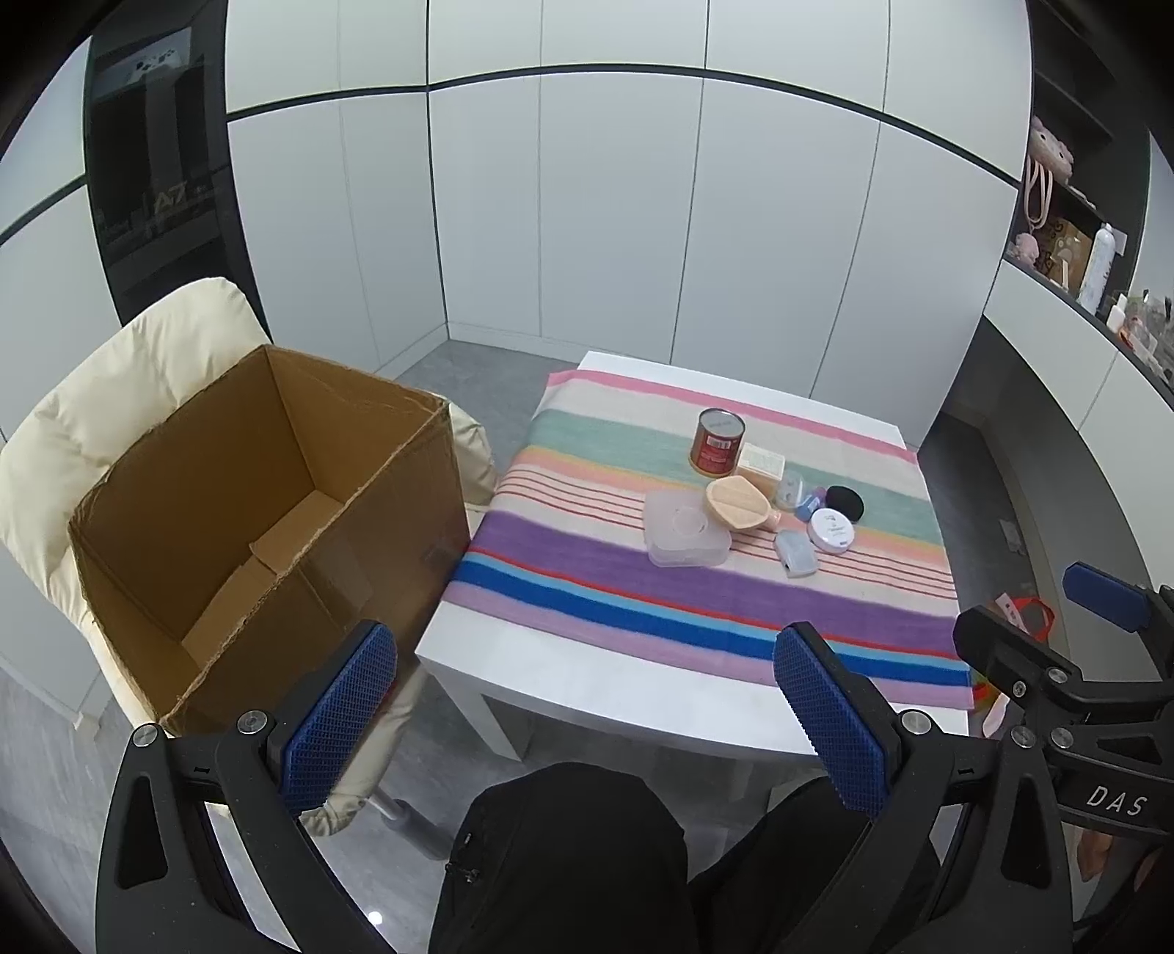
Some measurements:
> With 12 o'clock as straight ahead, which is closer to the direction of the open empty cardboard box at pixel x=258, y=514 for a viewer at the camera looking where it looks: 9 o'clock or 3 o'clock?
9 o'clock
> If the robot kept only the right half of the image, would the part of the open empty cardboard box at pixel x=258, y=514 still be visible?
no
